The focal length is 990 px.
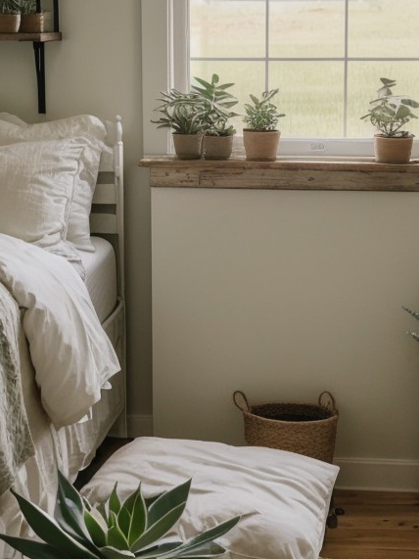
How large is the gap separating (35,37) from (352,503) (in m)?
1.89

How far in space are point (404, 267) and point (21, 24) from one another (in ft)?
5.05

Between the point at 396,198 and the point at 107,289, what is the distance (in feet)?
3.37

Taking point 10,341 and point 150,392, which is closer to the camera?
point 10,341

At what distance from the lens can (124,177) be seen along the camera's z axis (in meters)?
3.61

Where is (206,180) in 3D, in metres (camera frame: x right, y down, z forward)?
(-0.01, -0.33, 3.28)

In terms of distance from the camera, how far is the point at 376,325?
329 cm

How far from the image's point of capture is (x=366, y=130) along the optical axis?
3487 millimetres

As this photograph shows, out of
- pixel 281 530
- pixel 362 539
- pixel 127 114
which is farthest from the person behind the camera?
pixel 127 114

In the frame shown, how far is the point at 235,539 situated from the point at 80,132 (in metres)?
1.68

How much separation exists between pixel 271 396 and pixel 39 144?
1.15m

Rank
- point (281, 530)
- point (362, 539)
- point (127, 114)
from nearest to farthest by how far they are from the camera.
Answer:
point (281, 530) → point (362, 539) → point (127, 114)

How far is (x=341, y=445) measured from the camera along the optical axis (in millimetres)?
3379

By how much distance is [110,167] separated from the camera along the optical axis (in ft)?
11.5

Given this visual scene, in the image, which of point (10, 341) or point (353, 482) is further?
point (353, 482)

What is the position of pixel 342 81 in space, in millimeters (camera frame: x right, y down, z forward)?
(467, -696, 3476)

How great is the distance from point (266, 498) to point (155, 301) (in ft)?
3.65

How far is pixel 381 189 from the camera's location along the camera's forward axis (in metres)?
3.20

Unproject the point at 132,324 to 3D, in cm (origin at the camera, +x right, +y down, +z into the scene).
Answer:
(-28, 17, 368)

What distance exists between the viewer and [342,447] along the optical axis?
133 inches

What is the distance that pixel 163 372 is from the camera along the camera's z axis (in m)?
3.43

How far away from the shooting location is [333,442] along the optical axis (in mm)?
3191
